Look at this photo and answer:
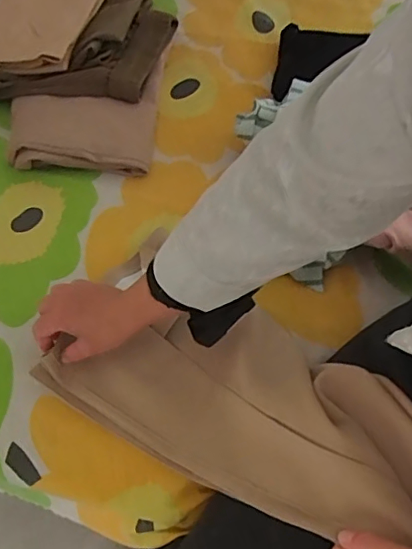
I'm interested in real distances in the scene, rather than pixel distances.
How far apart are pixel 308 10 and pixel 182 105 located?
0.30 metres

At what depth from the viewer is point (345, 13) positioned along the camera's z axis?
0.90m

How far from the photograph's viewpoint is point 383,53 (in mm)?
286

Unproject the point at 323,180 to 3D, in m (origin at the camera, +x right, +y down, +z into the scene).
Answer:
(0.074, -0.058, 0.343)

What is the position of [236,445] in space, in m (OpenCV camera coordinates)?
(0.028, 0.168, 0.484)

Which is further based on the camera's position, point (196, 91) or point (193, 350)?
point (196, 91)

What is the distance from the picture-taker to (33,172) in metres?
0.71

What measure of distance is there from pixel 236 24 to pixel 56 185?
0.42 m

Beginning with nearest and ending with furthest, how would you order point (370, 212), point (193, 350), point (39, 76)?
1. point (370, 212)
2. point (193, 350)
3. point (39, 76)

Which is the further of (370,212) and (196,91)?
(196,91)

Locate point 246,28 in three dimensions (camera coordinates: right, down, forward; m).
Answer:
(0.061, -0.394, 0.880)

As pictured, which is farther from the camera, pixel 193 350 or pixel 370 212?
pixel 193 350

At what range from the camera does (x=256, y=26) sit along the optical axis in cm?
88.0

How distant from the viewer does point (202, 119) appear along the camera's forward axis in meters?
0.76

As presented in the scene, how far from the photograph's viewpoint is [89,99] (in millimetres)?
735

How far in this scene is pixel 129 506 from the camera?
1.735 feet

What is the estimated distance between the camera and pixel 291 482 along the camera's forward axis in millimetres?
437

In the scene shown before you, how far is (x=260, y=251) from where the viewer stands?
1.322ft

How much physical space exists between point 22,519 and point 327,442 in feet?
2.65

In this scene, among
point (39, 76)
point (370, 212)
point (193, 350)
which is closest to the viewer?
point (370, 212)

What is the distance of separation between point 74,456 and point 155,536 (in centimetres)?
13.2

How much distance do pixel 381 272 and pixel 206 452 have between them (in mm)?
308

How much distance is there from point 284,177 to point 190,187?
36.6 centimetres
